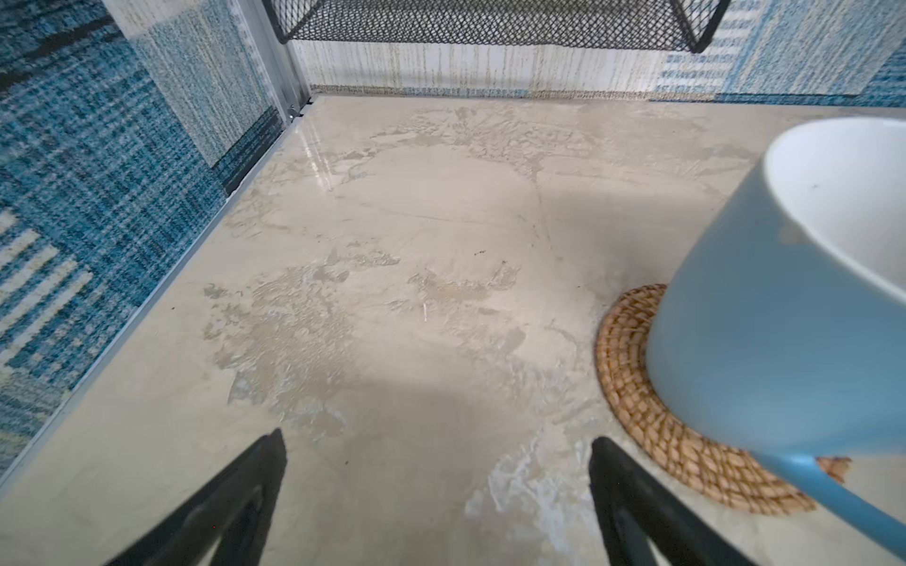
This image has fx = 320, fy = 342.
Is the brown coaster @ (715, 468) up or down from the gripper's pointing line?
Down.
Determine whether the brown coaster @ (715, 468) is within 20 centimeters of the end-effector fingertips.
Yes.
